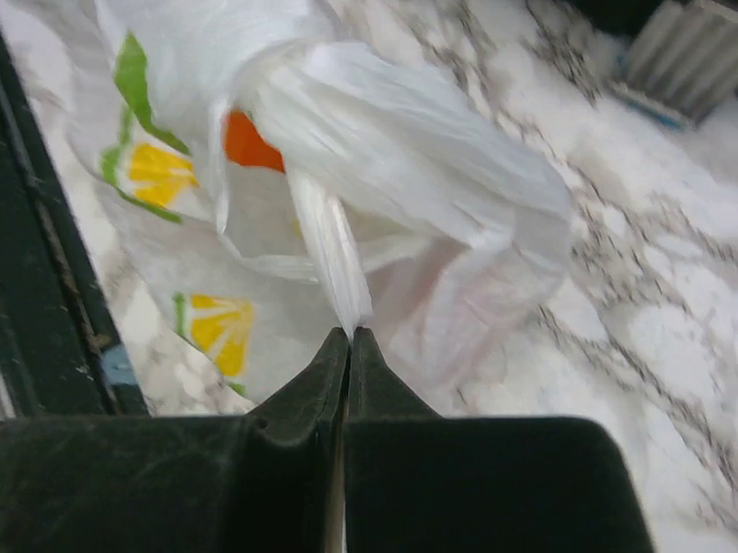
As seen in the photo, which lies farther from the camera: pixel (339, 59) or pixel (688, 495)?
pixel (688, 495)

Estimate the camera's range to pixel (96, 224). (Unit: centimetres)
~33.9 centimetres

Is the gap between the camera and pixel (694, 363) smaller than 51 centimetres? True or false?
true

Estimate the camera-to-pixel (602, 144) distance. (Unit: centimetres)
~31.2 centimetres

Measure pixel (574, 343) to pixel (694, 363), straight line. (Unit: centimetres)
~7.5 centimetres

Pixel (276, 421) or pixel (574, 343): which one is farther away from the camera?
pixel (574, 343)

